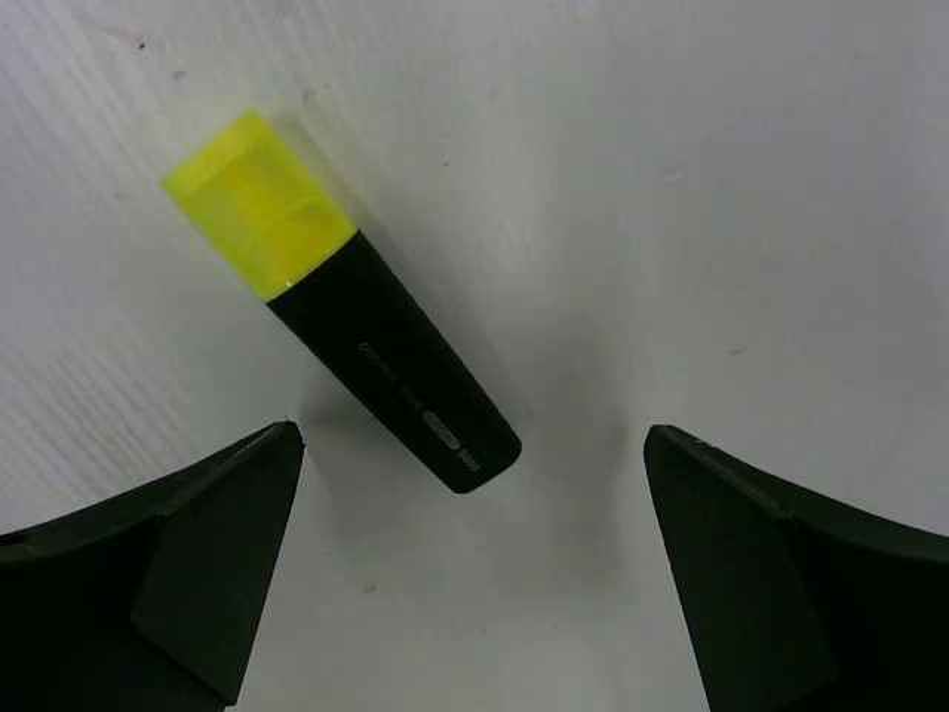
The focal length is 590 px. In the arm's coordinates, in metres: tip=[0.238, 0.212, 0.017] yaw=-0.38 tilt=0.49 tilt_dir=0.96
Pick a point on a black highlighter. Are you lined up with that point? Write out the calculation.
Black highlighter: at (356, 341)
Spot straight below the gripper: (469, 433)
Gap right in the image ≈ -0.026 m
Gap up in the image ≈ 0.027 m
Image right, in the arm's axes = (cos(yaw), sin(yaw)) = (cos(-0.38), sin(-0.38)) = (0.929, -0.371)
Image up, in the arm's axes = (-sin(yaw), cos(yaw)) = (0.371, 0.929)
Move = gap right × image right + gap up × image up = -0.026 × (0.929, -0.371) + 0.027 × (0.371, 0.929) = (-0.014, 0.035) m
Target = tip + move = (0.238, 0.212) + (-0.014, 0.035) = (0.224, 0.247) m
Distance to move = √((-0.014)² + 0.035²) = 0.038 m
Lined up (within 0.02 m)? 0.038 ≥ 0.02, so no
